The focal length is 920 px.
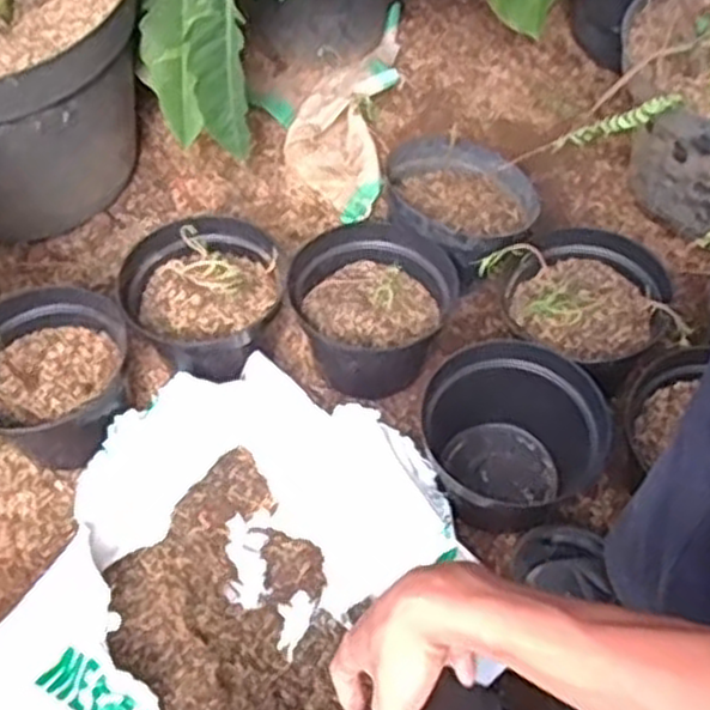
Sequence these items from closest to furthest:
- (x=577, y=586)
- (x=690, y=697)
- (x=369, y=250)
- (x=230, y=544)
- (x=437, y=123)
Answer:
1. (x=690, y=697)
2. (x=577, y=586)
3. (x=230, y=544)
4. (x=369, y=250)
5. (x=437, y=123)

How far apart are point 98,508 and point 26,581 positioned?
0.104m

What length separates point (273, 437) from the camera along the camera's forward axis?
36.18 inches

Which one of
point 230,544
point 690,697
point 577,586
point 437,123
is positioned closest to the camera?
point 690,697

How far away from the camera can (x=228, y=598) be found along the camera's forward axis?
868 mm

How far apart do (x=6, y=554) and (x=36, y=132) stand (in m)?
0.431

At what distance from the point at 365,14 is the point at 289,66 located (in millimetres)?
126

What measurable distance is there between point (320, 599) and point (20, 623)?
265 millimetres

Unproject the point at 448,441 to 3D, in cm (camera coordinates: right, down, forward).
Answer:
(9.7, 9.0, 96.3)

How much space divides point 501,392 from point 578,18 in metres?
0.635

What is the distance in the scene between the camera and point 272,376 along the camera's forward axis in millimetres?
911

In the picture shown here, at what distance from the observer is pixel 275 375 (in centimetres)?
91.1

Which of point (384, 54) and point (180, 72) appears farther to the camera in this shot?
point (384, 54)

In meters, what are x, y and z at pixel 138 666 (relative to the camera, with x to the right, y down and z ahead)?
(-0.186, 0.268, 0.791)

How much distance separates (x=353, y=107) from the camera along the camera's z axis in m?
1.193

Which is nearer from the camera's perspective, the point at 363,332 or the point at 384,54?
the point at 363,332

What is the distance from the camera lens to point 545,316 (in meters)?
0.942

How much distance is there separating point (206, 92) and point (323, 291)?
11.38 inches

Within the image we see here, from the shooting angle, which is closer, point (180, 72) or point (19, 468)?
point (19, 468)

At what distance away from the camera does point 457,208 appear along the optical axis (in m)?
1.000

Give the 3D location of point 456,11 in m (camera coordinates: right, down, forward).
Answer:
(0.153, -0.518, 1.400)

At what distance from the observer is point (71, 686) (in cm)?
75.6

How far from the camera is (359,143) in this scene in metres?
1.185
